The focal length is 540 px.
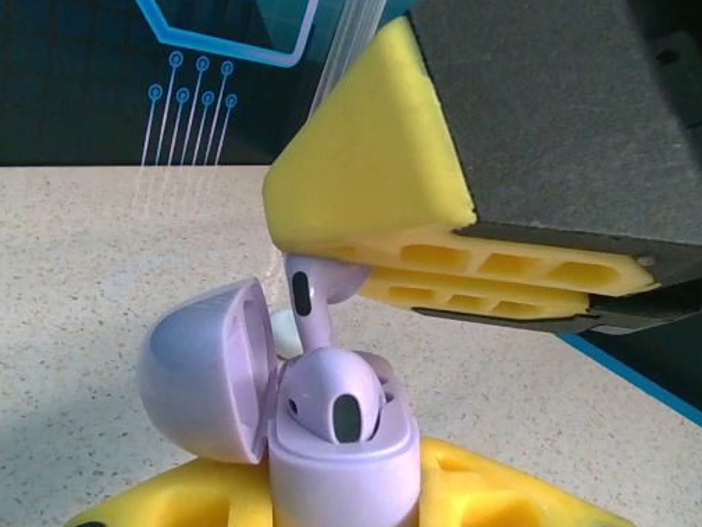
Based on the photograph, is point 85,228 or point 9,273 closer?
point 9,273

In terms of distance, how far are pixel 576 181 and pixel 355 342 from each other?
0.387m

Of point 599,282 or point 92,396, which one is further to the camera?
point 92,396

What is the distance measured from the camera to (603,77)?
0.255ft

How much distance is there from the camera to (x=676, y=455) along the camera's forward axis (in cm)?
47.1

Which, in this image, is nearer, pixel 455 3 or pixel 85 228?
pixel 455 3

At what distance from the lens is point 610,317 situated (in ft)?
0.362

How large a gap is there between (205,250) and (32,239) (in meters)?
0.142

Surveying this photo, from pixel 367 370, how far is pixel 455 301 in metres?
0.047

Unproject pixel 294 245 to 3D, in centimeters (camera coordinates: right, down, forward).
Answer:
(-1.0, -0.3, 9.4)

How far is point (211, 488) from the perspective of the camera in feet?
0.237

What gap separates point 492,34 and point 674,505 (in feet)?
1.472

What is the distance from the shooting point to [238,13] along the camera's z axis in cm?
62.6

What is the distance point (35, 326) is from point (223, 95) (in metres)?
0.416

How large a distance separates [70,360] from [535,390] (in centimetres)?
38.0

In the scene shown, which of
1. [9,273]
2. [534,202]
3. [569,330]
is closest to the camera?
[534,202]

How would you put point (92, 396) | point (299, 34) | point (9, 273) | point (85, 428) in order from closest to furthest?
point (85, 428), point (92, 396), point (9, 273), point (299, 34)

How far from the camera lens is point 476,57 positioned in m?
0.079

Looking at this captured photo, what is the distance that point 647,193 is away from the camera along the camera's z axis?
73 millimetres

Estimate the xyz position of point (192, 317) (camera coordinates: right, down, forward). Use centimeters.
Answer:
(-2.1, 0.7, 7.1)

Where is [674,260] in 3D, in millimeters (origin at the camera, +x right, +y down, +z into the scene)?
(45, 0, 76)

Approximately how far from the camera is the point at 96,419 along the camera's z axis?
29.1cm

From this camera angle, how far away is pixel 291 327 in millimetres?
408
